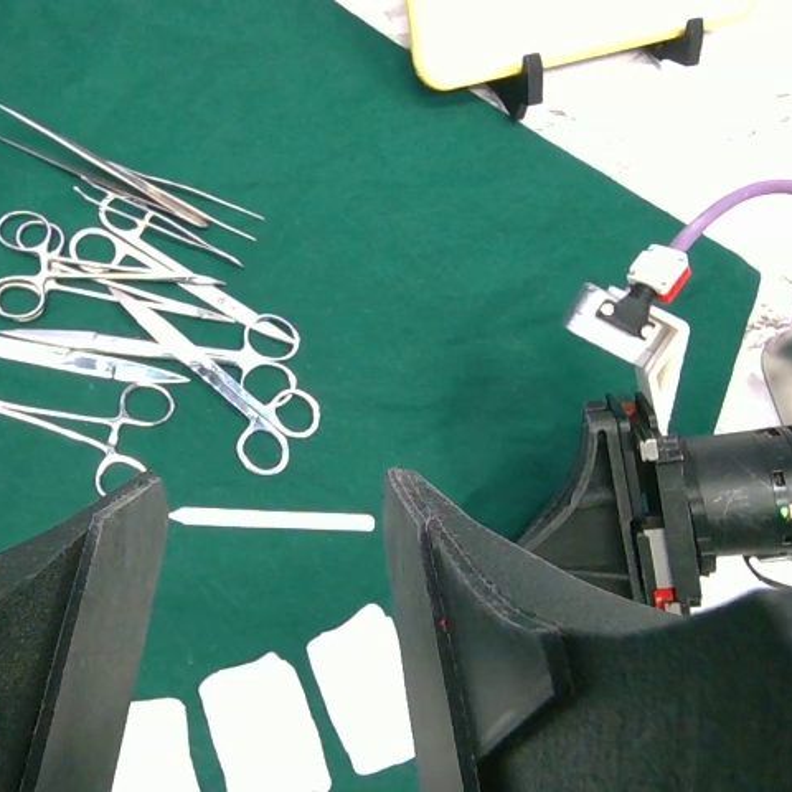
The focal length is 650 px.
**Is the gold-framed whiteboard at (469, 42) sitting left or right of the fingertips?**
Right.

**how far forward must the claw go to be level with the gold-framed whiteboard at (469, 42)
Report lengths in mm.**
Approximately 348 mm.

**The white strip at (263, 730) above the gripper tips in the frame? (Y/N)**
N.

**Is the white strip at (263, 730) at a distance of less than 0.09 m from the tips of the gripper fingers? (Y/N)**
N

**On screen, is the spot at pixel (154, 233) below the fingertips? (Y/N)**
N.

